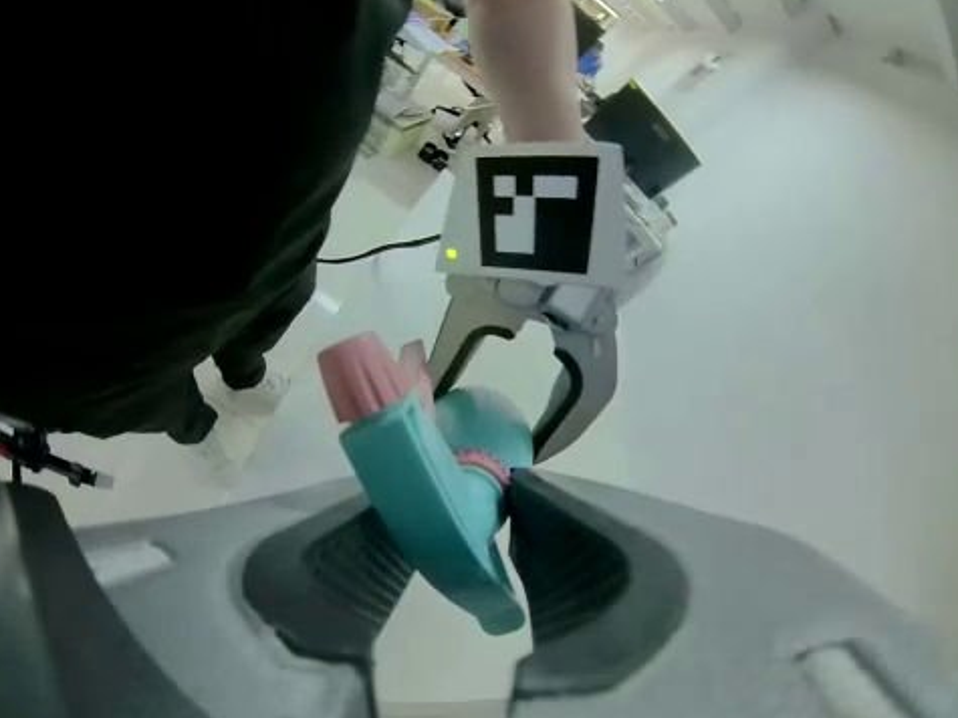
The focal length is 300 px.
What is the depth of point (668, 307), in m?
1.444
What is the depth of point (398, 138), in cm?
151.8
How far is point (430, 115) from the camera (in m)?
1.673
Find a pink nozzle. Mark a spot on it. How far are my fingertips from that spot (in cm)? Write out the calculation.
Where the fingertips would meet: at (452, 459), depth ≈ 10.7 cm
Pink nozzle: at (364, 378), depth ≈ 6.2 cm
Forward = object depth - fingertip depth = 6.2 - 10.7 = -4.5 cm
Right of the fingertips ≈ -1.6 cm
Down from the fingertips ≈ -4.0 cm
Distance = √(forward² + right² + down²) = √((-4.5)² + (-1.6)² + (-4.0)²) = 6.2 cm
